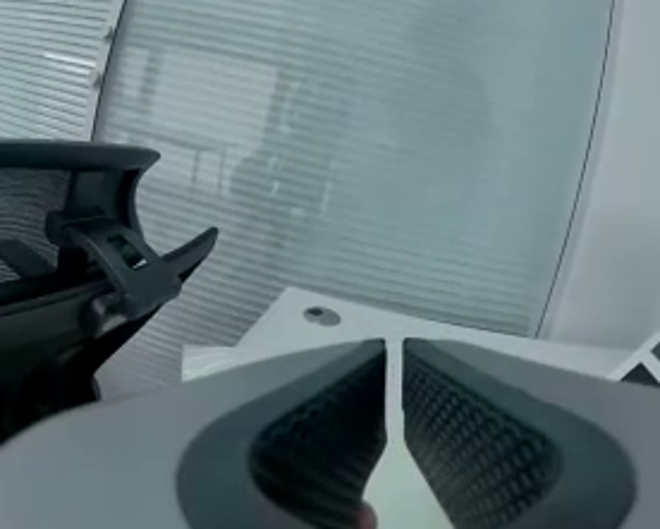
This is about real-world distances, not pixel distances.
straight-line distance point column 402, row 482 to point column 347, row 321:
396 mm
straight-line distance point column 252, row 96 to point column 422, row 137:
357 mm
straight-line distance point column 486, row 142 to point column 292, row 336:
512 mm
